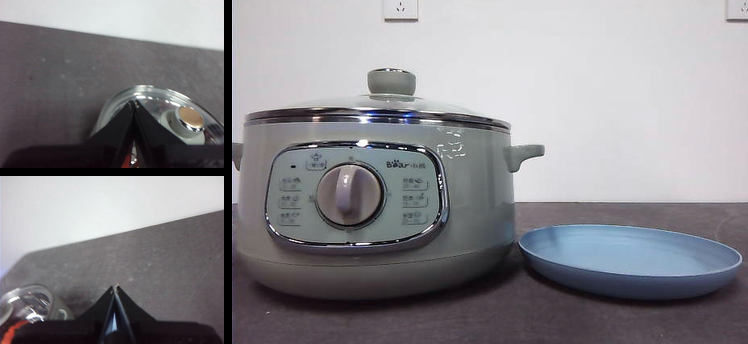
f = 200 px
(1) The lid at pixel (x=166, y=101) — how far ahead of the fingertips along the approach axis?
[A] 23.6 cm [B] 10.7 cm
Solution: [A]
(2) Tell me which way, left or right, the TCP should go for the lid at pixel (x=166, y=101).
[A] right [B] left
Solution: [A]
